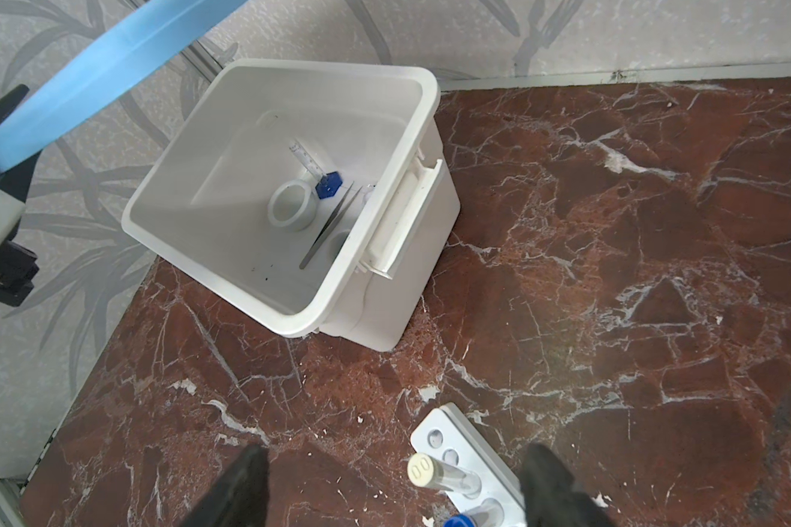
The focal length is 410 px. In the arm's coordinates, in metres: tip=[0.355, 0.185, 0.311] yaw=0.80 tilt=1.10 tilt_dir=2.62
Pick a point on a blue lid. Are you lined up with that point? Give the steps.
Blue lid: pixel (90, 79)
Spot straight below the gripper: (549, 496)
Error right in the picture: about -0.117 m
Error up in the picture: about 0.138 m
Picture right, in the arm's axes = (cos(yaw), sin(yaw)) = (cos(0.80), sin(0.80)) = (0.697, 0.717)
Picture up, in the arm's axes = (-sin(yaw), cos(yaw)) = (-0.717, 0.697)
Move = error right * picture right + error up * picture up = -0.117 * (0.697, 0.717) + 0.138 * (-0.717, 0.697) = (-0.180, 0.012) m
Target = tip + move = (0.355, 0.185) + (-0.180, 0.012) = (0.175, 0.197) m
Distance to move = sqrt((-0.180)^2 + 0.012^2) = 0.180 m
Lined up (within 0.02 m)? 0.180 >= 0.02, so no
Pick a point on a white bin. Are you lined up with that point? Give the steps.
White bin: pixel (358, 112)
Spot straight below the gripper: (549, 496)
Error right in the picture: about -0.114 m
Error up in the picture: about 0.334 m
Picture right, in the arm's axes = (cos(yaw), sin(yaw)) = (cos(0.80), sin(0.80)) = (0.697, 0.717)
Picture up, in the arm's axes = (-sin(yaw), cos(yaw)) = (-0.717, 0.697)
Move = error right * picture right + error up * picture up = -0.114 * (0.697, 0.717) + 0.334 * (-0.717, 0.697) = (-0.319, 0.151) m
Target = tip + move = (0.355, 0.185) + (-0.319, 0.151) = (0.036, 0.336) m
Distance to move = sqrt((-0.319)^2 + 0.151^2) = 0.353 m
Lined up (within 0.02 m)? 0.353 >= 0.02, so no
